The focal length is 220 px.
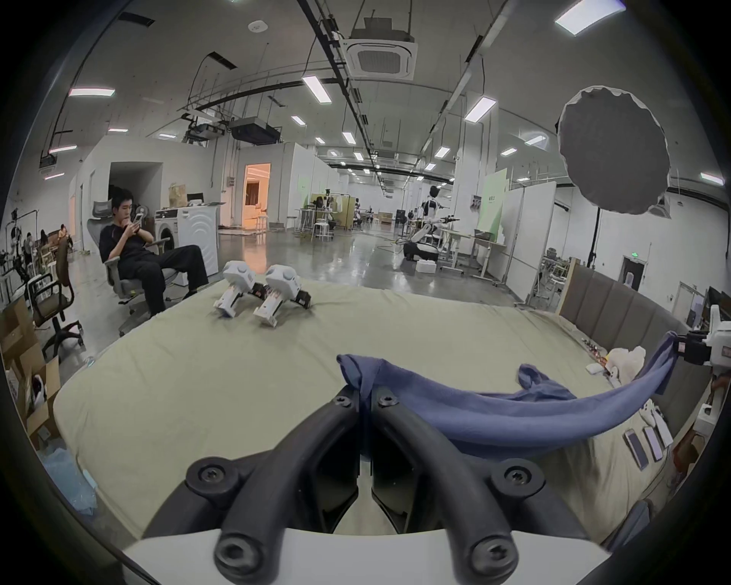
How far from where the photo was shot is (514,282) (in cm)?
282.9

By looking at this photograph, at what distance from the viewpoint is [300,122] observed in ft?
18.098

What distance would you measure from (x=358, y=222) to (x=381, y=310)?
21.558 feet

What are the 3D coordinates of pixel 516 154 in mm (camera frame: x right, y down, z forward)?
(5012, -4623, 5047)

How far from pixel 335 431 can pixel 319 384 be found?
41.9cm

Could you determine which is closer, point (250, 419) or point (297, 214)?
point (250, 419)

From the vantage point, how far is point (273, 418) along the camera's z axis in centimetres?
33.8

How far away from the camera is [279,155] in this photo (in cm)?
559.4

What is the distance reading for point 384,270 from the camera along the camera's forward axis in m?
3.364

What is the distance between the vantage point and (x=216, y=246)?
2112mm

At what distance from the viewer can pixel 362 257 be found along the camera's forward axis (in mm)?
4061

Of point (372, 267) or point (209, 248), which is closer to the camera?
point (209, 248)

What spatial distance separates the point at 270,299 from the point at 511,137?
7921 millimetres

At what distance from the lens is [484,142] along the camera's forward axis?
4.438m

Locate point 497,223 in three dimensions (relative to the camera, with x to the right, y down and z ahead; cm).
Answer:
(233.0, -123.1, 325.0)

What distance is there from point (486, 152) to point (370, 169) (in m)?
3.750

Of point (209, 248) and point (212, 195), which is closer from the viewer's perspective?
point (209, 248)

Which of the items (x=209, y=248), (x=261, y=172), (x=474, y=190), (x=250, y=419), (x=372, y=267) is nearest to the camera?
(x=250, y=419)

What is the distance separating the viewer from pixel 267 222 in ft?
19.850

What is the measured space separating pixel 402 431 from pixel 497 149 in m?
6.994

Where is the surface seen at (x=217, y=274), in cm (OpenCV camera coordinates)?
(-181.5, -23.4, 223.2)

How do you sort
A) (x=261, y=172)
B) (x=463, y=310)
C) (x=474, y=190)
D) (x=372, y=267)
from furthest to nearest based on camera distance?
1. (x=261, y=172)
2. (x=474, y=190)
3. (x=372, y=267)
4. (x=463, y=310)

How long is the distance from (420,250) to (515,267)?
5.673 feet
